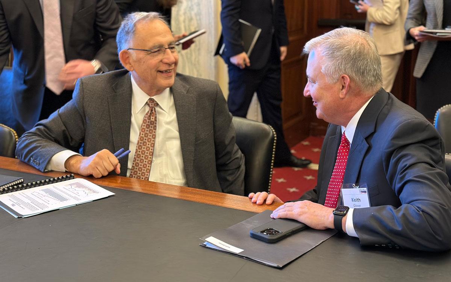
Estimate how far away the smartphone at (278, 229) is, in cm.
157.5
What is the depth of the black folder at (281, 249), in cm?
151.0
